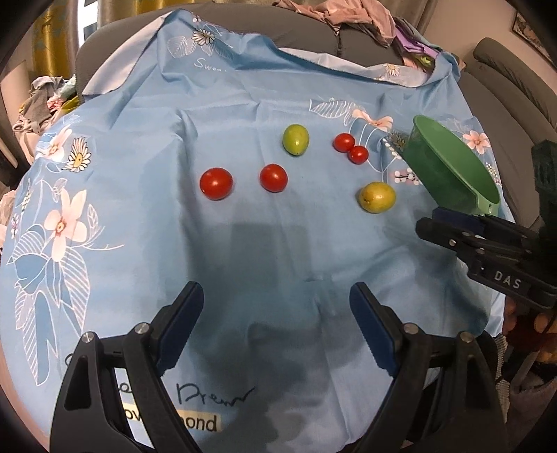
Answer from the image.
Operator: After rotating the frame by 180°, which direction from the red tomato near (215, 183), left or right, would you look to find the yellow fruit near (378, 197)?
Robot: left
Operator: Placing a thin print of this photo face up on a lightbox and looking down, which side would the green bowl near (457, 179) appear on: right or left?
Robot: right
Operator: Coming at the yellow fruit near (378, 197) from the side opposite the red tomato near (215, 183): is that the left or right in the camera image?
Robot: right
